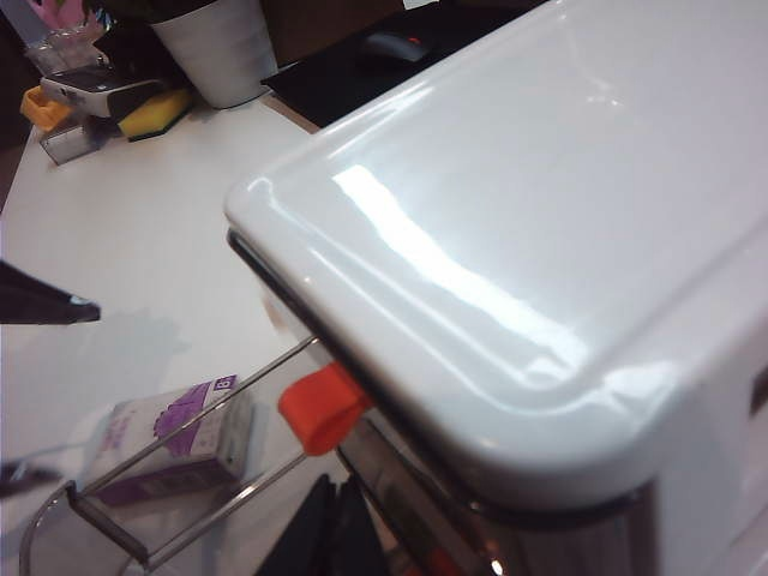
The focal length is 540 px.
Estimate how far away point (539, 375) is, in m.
0.074
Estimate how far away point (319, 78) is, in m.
0.685
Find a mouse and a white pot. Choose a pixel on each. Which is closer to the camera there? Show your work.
Mouse: pixel (382, 48), depth ≈ 62.1 cm
White pot: pixel (220, 45), depth ≈ 75.0 cm
Compare the depths: 62.1 < 75.0
Closer to the camera: mouse
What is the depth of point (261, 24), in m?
0.784
